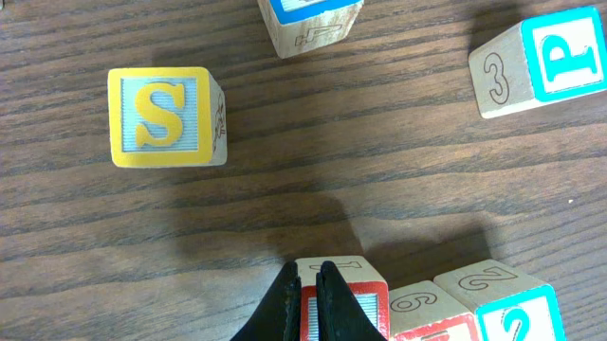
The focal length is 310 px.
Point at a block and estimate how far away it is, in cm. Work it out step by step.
Pixel: (165, 99)
Endpoints: (166, 67), (168, 166)
Size in the image = sqrt((168 - 166)^2 + (166 - 67)^2) = 99 px
Actual size: about 3.0 cm
Distance from the camera = focal length * actual size / size in the image = 310 * 3.0 / 99 = 9.4 cm
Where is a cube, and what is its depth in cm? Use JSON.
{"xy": [510, 299], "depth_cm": 10.3}
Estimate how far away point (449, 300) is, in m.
0.110
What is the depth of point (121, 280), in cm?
12.0
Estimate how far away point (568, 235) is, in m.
0.137
